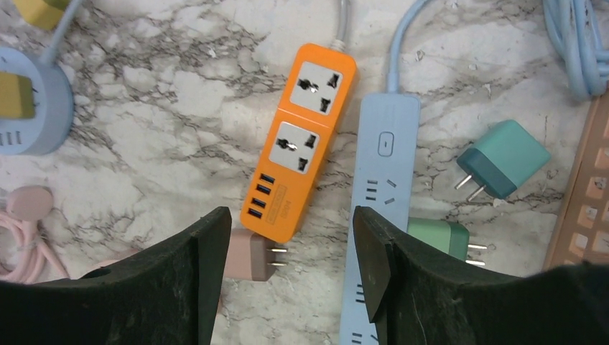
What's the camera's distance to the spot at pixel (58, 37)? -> The spot at pixel (58, 37) sits about 12.0in away.
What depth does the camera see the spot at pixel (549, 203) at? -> Approximately 9.4in.
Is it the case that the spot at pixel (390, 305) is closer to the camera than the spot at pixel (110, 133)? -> yes
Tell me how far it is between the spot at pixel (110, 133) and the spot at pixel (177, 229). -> I get 4.9in.
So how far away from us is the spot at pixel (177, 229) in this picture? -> The spot at pixel (177, 229) sits about 12.3in away.
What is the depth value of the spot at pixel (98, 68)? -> It's about 12.5in away.
